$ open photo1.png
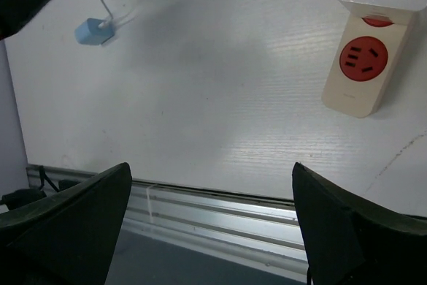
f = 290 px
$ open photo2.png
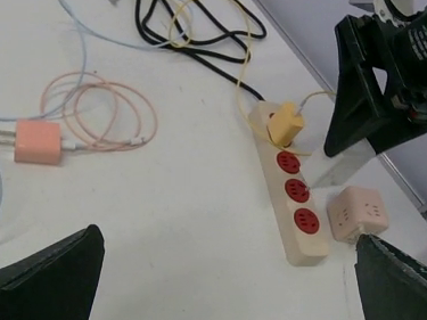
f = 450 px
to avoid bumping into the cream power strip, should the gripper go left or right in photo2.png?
left
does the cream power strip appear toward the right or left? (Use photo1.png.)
right
